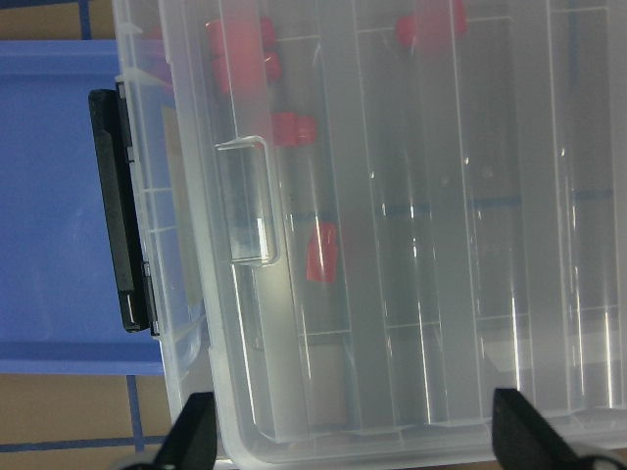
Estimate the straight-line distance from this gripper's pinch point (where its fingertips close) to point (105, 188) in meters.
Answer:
0.252

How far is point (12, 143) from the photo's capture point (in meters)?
0.469

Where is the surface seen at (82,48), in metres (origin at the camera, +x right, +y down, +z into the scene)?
(-0.224, -0.181, 0.434)

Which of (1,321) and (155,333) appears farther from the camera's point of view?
(1,321)

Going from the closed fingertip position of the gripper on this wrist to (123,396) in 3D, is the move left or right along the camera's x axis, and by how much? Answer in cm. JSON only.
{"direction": "left", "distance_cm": 22.4}

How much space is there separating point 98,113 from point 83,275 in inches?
9.01

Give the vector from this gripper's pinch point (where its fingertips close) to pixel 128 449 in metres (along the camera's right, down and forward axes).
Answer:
(-0.223, 0.182, 0.350)

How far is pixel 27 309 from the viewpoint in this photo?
0.489 m

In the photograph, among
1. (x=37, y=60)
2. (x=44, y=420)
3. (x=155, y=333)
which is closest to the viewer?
(x=155, y=333)

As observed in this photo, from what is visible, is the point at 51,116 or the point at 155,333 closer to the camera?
the point at 155,333

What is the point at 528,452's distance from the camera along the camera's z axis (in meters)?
0.120

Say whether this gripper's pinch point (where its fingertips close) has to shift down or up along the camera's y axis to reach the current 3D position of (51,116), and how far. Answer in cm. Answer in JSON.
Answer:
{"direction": "up", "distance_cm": 18.2}

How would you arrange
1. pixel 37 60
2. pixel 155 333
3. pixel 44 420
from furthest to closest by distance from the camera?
pixel 44 420
pixel 37 60
pixel 155 333

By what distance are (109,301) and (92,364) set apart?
67 mm

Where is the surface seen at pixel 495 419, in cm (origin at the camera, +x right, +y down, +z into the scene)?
(5.7, 5.8, 14.3)

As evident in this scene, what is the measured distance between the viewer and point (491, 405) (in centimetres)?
28.0

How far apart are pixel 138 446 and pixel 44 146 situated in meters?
0.341

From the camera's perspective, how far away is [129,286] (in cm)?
33.4

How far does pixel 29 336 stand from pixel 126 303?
239 millimetres

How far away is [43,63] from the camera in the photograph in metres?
0.447

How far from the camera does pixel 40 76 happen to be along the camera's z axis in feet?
1.509

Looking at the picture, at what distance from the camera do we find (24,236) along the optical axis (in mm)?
480

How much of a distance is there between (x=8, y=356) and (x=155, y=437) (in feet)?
0.583

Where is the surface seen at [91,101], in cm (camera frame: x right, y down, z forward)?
(-15.8, -9.5, 31.9)

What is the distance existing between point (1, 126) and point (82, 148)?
8.7 centimetres

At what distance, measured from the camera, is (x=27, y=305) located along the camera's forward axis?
48.8 cm
